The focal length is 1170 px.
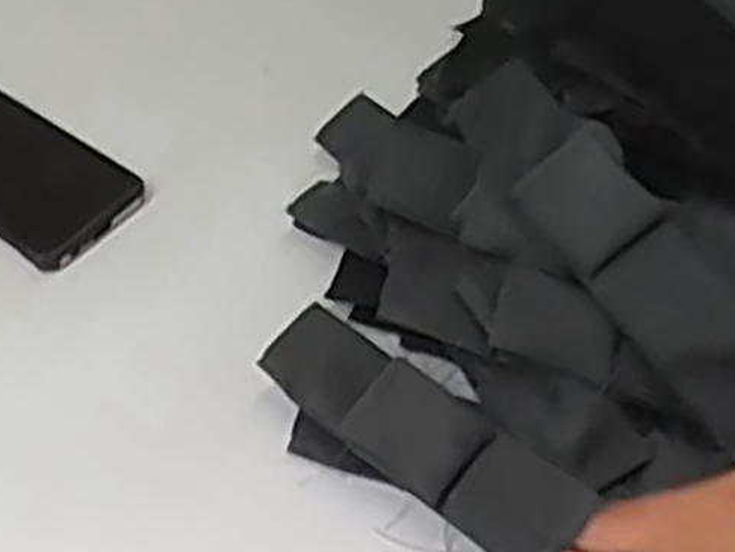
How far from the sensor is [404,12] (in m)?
0.748

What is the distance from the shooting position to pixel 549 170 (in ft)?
1.727

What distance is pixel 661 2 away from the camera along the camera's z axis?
1.757 feet

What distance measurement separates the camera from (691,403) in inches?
19.76

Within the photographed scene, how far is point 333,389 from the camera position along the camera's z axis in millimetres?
526

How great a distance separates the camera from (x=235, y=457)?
20.69 inches

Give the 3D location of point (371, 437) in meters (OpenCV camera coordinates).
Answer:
(0.001, 0.069, 0.509)

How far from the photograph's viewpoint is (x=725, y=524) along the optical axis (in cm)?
35.3

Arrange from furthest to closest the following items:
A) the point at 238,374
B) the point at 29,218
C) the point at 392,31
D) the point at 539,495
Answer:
the point at 392,31, the point at 29,218, the point at 238,374, the point at 539,495

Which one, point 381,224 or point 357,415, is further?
point 381,224

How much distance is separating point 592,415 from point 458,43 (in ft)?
0.797

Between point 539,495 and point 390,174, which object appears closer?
point 539,495

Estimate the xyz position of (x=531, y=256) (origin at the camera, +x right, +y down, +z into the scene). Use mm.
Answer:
(74, -9, 543)

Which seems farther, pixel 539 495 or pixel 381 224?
pixel 381 224

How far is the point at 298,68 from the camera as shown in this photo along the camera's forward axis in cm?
75.6

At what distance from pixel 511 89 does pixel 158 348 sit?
21.0 cm

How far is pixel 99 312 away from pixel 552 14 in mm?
266

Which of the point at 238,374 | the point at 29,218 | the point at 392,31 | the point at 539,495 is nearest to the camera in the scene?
the point at 539,495

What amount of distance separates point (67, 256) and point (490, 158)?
0.227 m

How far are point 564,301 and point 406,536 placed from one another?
0.124 meters

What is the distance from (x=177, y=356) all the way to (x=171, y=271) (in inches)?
2.44

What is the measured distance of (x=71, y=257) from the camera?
61.0 cm

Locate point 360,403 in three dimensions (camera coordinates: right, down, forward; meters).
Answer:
(-0.003, 0.055, 0.516)
